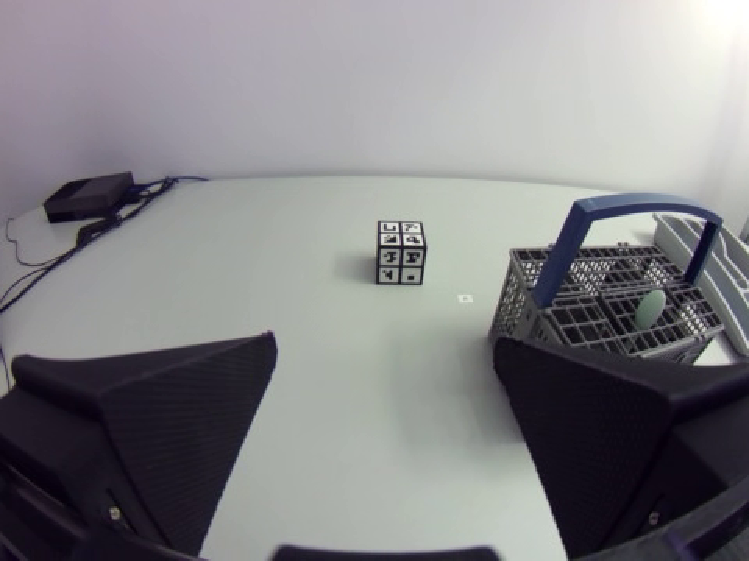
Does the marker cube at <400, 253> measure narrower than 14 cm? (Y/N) Y
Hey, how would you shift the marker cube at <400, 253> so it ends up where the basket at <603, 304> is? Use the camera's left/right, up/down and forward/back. 17.3 cm to the right / 4.6 cm down / 16.3 cm back
